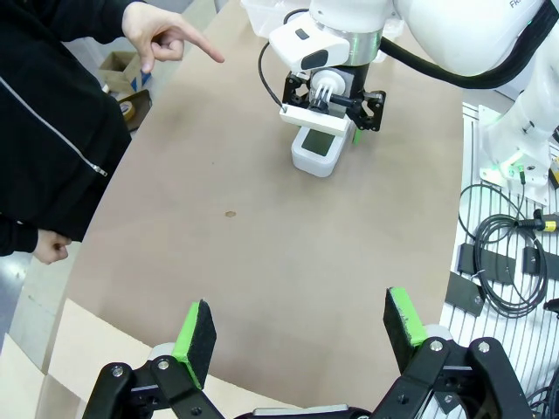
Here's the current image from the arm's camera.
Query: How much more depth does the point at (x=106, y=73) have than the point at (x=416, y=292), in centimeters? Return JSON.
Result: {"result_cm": 114.9}
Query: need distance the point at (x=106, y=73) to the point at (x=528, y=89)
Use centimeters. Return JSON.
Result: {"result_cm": 200.0}
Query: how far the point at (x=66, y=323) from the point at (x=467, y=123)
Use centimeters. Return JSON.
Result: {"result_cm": 93.4}
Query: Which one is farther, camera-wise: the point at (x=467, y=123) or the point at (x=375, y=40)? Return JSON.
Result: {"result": "point at (x=467, y=123)"}
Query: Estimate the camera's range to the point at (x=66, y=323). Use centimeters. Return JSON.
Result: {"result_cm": 32.6}
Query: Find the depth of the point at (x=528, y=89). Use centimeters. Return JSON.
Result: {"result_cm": 47.7}
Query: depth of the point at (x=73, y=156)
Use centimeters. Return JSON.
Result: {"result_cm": 49.2}
